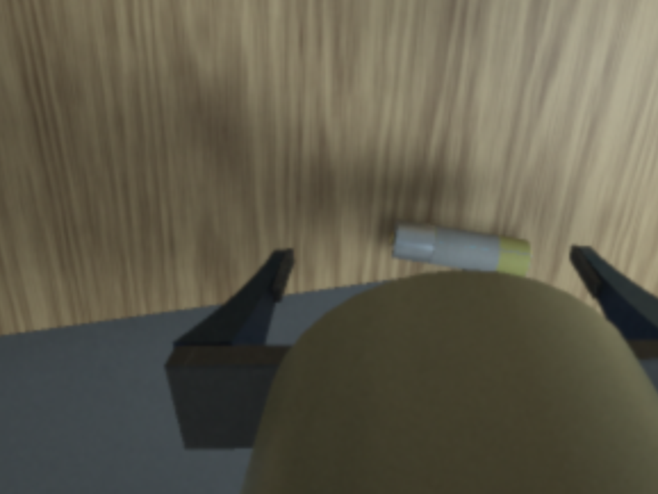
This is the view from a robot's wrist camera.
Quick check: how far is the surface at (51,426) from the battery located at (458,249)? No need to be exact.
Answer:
20cm
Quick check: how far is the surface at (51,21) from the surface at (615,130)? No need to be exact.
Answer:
19cm
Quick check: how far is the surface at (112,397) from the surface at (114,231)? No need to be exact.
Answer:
8cm
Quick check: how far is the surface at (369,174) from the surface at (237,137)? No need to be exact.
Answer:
5cm
